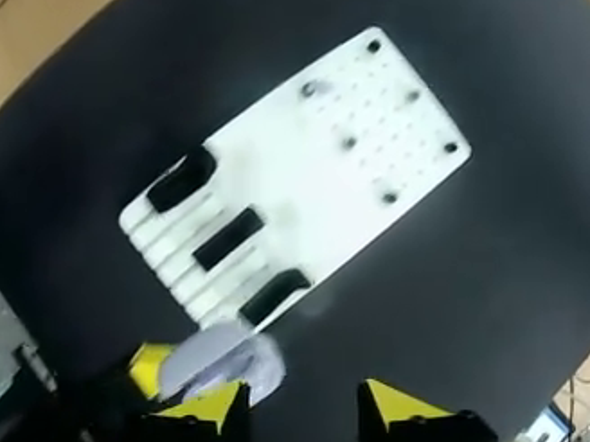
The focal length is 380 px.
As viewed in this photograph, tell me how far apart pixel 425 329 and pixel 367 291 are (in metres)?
0.07

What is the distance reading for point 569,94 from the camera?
36.3cm

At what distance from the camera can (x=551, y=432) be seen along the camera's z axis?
2.669 ft

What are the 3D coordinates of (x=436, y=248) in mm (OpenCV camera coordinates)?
(135, 26, 347)

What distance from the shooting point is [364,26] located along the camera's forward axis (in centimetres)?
33.9

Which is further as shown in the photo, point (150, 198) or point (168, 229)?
point (168, 229)

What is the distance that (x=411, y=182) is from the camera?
1.100ft

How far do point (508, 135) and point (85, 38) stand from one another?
1.482ft

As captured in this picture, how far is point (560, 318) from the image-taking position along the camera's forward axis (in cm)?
36.3

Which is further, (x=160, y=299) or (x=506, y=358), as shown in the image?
(x=506, y=358)

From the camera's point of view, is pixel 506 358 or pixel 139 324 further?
pixel 506 358

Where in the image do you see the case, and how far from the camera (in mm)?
(225, 362), 147 mm

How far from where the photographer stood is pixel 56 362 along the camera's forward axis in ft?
1.02

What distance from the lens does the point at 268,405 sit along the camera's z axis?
0.33m

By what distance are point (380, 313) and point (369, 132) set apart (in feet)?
0.55

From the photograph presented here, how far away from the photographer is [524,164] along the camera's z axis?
0.36 metres

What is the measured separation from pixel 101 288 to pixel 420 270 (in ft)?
0.98

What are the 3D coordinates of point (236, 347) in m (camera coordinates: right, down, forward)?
(-0.024, 0.051, 0.146)
